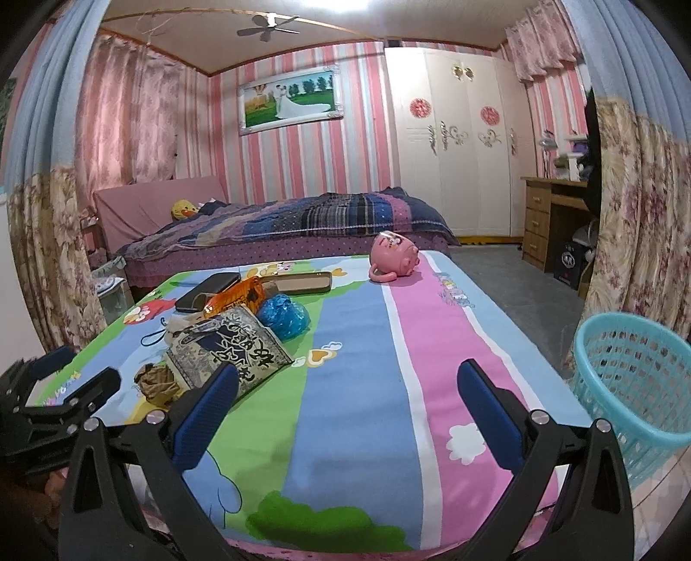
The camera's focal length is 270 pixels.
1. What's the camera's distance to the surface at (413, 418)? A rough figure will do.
0.20 m.
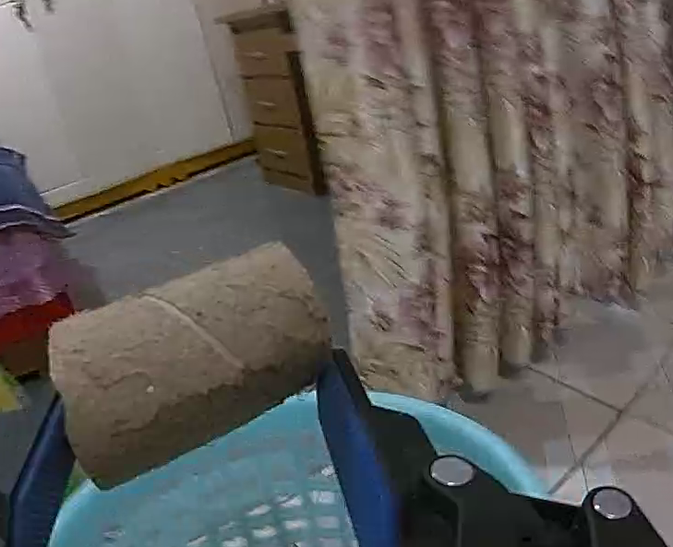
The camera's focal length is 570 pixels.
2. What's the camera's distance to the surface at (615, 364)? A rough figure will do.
1.01 m.
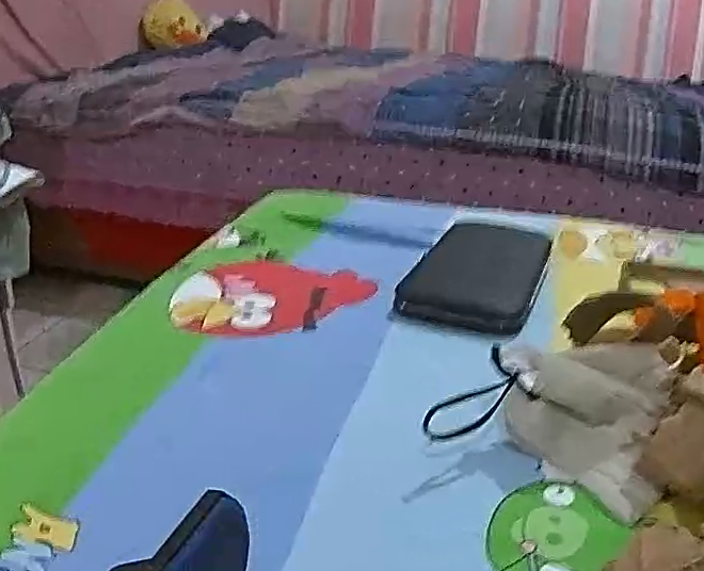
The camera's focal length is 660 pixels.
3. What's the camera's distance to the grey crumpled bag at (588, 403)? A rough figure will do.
0.26 m.
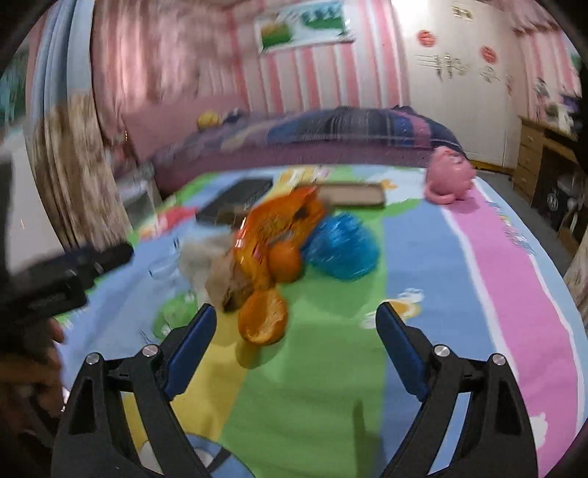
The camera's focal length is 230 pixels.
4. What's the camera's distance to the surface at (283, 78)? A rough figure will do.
2.52 m.
